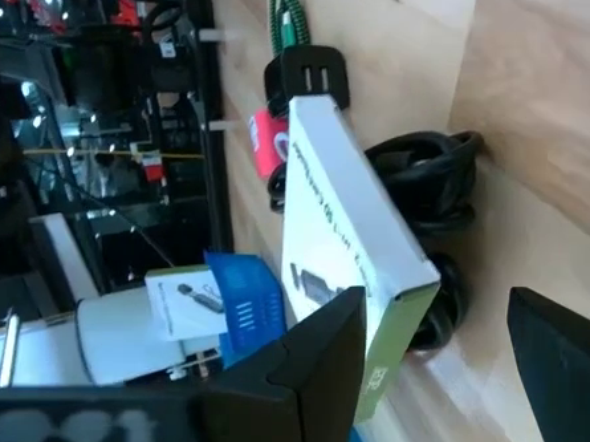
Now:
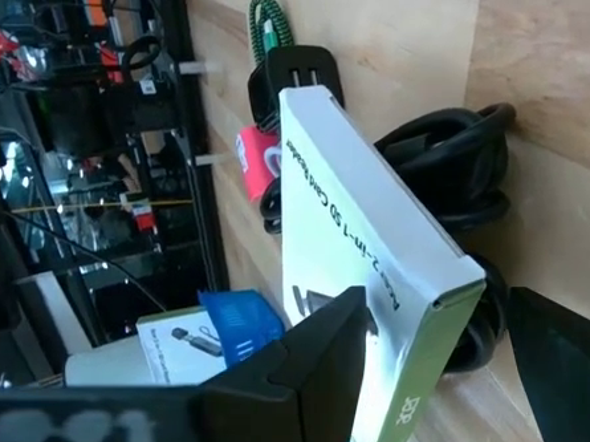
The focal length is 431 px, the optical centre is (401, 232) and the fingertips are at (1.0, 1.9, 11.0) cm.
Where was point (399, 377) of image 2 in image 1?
[369, 352]
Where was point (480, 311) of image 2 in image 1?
[440, 302]
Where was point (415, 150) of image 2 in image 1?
[400, 165]
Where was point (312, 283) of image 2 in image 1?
[307, 264]
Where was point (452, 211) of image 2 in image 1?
[425, 219]
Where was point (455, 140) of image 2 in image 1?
[433, 162]
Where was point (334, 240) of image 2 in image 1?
[326, 232]
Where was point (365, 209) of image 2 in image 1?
[350, 215]
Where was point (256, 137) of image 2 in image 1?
[268, 122]
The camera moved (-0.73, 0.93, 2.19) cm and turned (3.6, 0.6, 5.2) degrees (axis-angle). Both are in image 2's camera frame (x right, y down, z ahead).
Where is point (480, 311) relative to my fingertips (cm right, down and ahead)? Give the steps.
In image 1: (440, 302)
Lens distortion: small
With the camera's turn undone = (440, 302) rotated by (-3.6, -0.6, -5.2) degrees = (443, 326)
Disparity in x = 443 - 480 = -37 px
Pixels from centre = 443 - 401 = 42 px
Depth = (focal length * move right - pixels from centre * move ahead) / disparity = (431 * (-0.73) - 42 * 2.19) / (-37) = (-314.63 - 91.98) / (-37) = -406.61 / (-37) = 11.0 cm
Right of the camera = (x - centre x) * depth / focal length = (480 - 401) * 11.0 / 431 = 2.0 cm
Down from the camera = (y - centre y) * depth / focal length = (311 - 232) * 11.0 / 431 = 2.0 cm
Offset = (right, down, depth) - fingertips = (2.0, 2.0, 11.0) - (1.0, 1.9, 11.0) = (1.0, 0.1, 0.0) cm
If I closed now, would that point be between the fingertips? yes
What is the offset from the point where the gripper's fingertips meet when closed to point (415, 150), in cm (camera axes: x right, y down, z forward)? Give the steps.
In image 1: (400, 165)
Lens distortion: small
With the camera's turn undone = (400, 165) rotated by (-3.6, -0.6, -5.2) degrees = (391, 193)
Disparity in y = 193 - 150 = 43 px
Pixels from centre = 193 - 232 = -39 px
Depth = (focal length * move down - pixels from centre * move ahead) / disparity = (431 * 0.93 - (-39) * 2.19) / 43 = (400.83 - (-85.41)) / 43 = 486.24 / 43 = 11.3 cm
Right of the camera = (x - centre x) * depth / focal length = (415 - 401) * 11.3 / 431 = 0.4 cm
Down from the camera = (y - centre y) * depth / focal length = (150 - 232) * 11.3 / 431 = -2.1 cm
Offset = (right, down, depth) - fingertips = (0.4, -2.1, 11.3) - (1.0, 1.9, 11.0) = (-0.6, -4.0, 0.3) cm
If I closed now, would that point be between the fingertips? no
